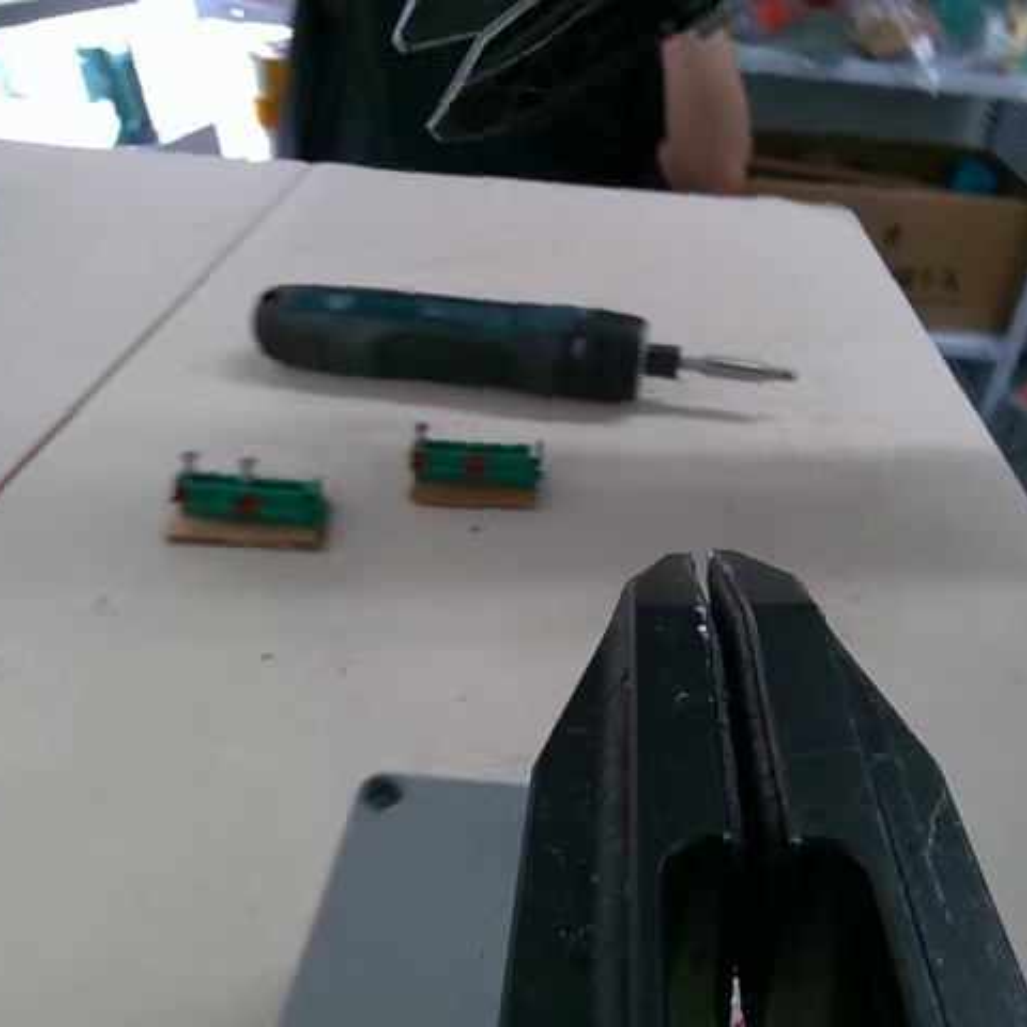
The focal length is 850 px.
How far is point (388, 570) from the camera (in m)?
0.272
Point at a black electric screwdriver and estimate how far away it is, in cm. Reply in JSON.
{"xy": [360, 332], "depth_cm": 34.9}
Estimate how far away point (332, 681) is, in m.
0.235
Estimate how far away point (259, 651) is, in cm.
24.1
